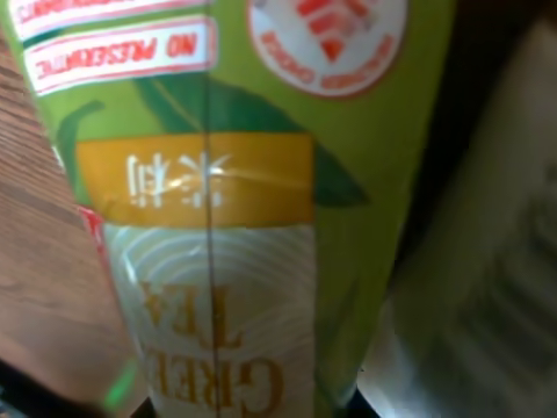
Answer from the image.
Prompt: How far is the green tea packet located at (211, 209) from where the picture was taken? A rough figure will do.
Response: I'd estimate 6 centimetres.

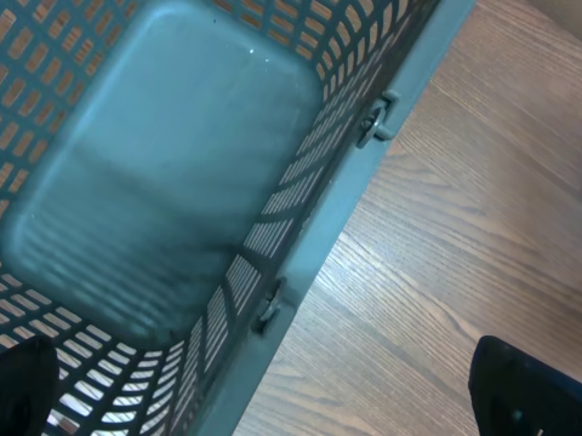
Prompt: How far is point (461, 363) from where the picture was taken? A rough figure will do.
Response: I'd estimate 48 centimetres.

